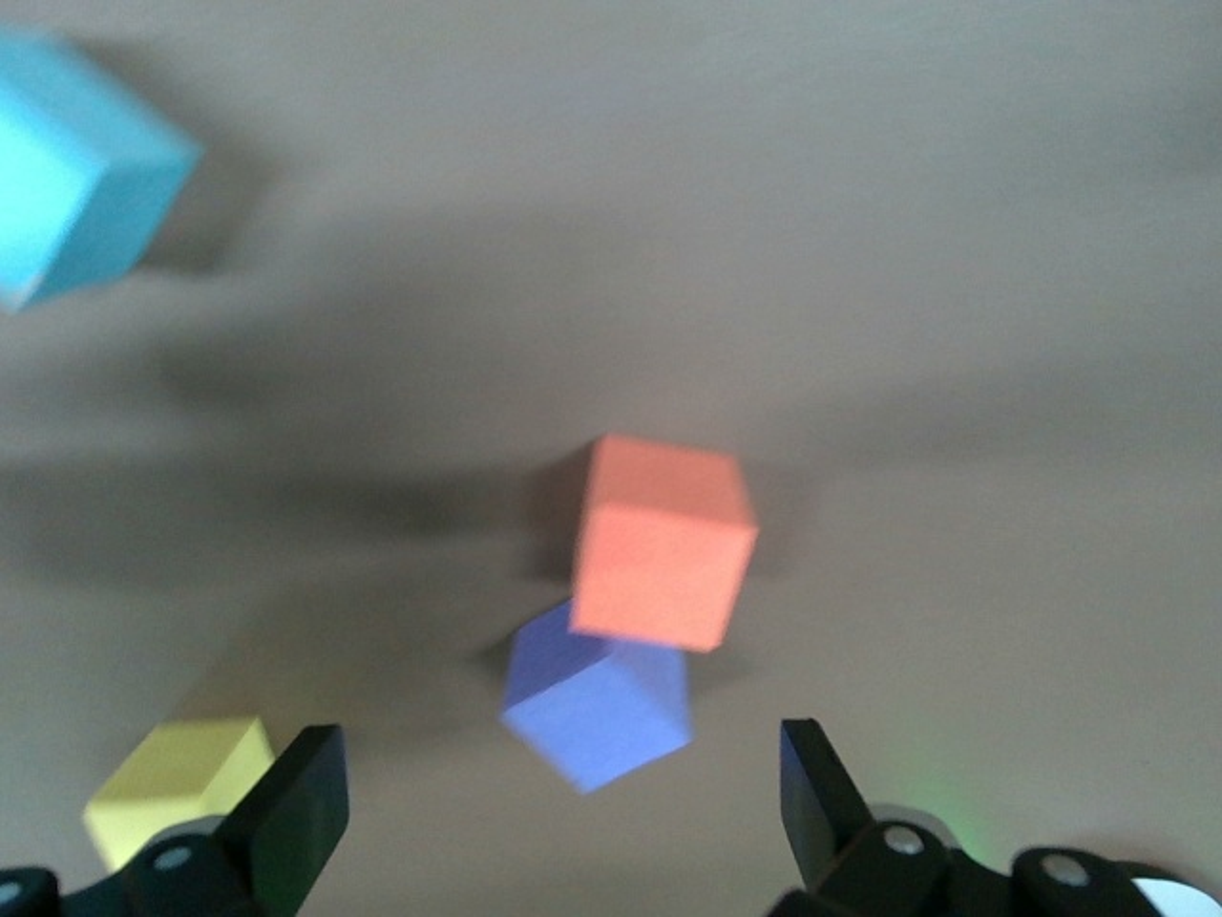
From the image, the width of the orange block at (x=669, y=520) is estimated at 2.5 inches.
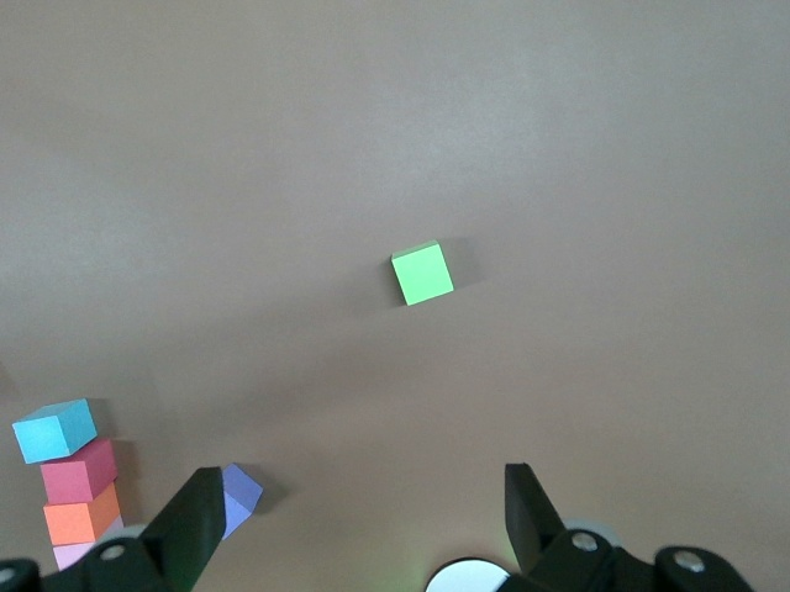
From the image, the width of the green block at (x=421, y=268) is estimated at 2.4 inches.
